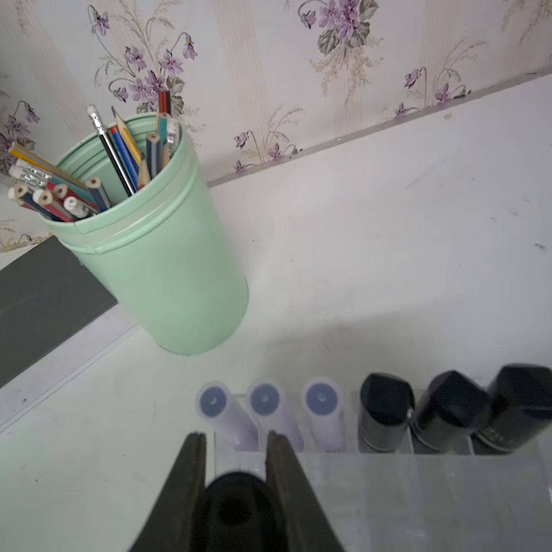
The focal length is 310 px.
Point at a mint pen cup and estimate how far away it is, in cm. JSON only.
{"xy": [152, 248], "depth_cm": 18.5}
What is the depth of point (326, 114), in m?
0.422
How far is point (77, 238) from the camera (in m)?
0.171
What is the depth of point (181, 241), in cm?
19.4
